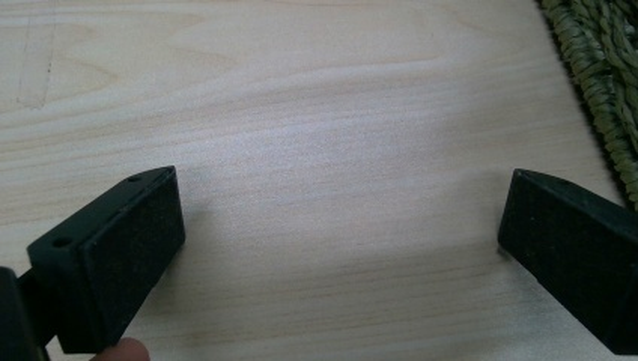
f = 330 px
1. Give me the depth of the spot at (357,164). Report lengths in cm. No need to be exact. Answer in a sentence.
Along the camera's viewing axis, the spot at (357,164) is 10cm out.
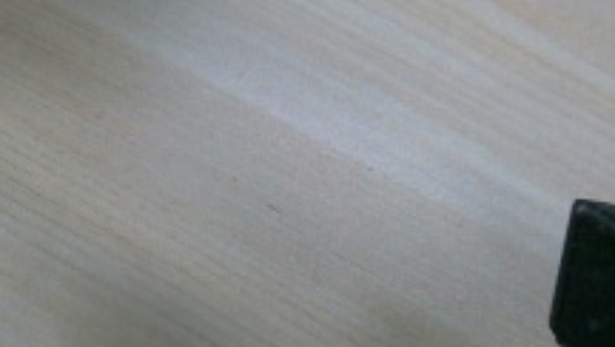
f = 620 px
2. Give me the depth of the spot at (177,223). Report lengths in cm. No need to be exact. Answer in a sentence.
Along the camera's viewing axis, the spot at (177,223) is 12cm out.
